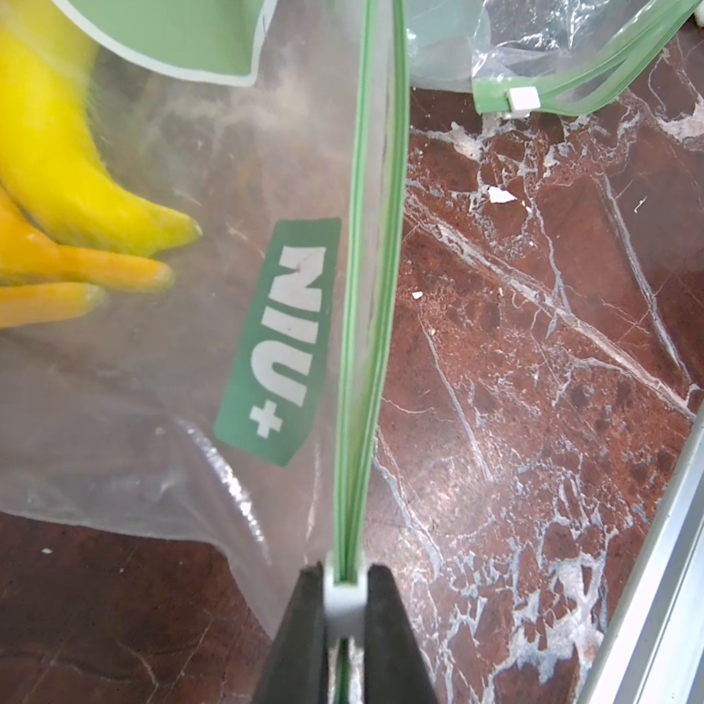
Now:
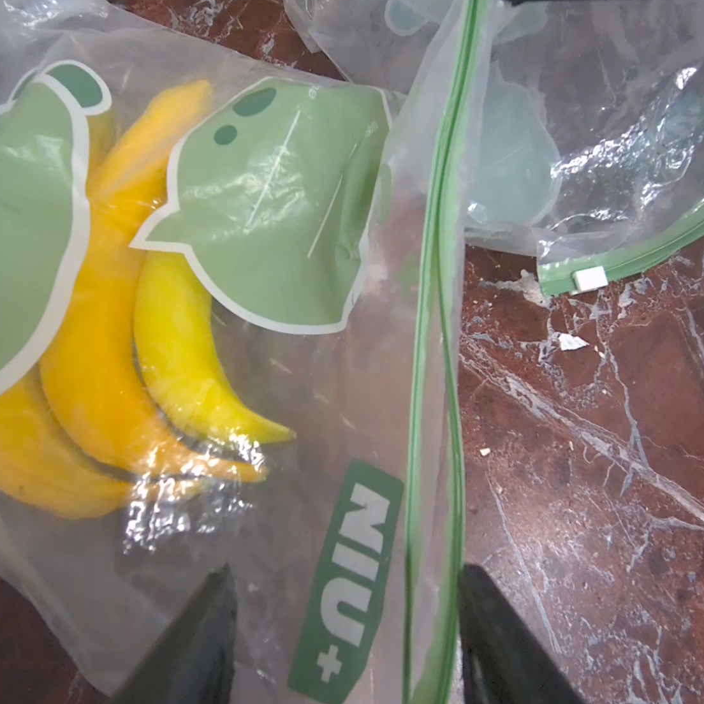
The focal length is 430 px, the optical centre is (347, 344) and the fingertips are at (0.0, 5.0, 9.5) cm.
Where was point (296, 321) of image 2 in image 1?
[191, 65]
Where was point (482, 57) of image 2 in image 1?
out of view
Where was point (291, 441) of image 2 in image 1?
[196, 240]
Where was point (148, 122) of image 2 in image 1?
out of view
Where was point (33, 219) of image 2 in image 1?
out of view
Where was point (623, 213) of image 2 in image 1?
[554, 40]
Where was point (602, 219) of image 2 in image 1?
[533, 46]
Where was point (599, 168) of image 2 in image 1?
out of view
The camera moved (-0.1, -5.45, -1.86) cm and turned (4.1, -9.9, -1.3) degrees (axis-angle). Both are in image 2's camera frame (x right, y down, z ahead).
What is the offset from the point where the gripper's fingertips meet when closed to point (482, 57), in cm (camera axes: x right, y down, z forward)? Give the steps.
Match in image 1: out of view, so can't triangulate
Depth by eye ≈ 12.2 cm
Right of the camera ≈ 3.8 cm
Down from the camera ≈ -7.6 cm
Offset = (right, down, depth) - fingertips = (3.8, -7.6, 12.2) - (0.0, 5.0, 9.5) = (3.8, -12.6, 2.7) cm
Between the fingers? no
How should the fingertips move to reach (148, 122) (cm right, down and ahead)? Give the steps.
Match in image 1: out of view, so can't triangulate
Depth by eye ≈ 17.9 cm
Right of the camera ≈ -8.3 cm
Down from the camera ≈ -8.7 cm
Offset = (right, down, depth) - fingertips = (-8.3, -8.7, 17.9) - (0.0, 5.0, 9.5) = (-8.3, -13.7, 8.4) cm
Between the fingers? no
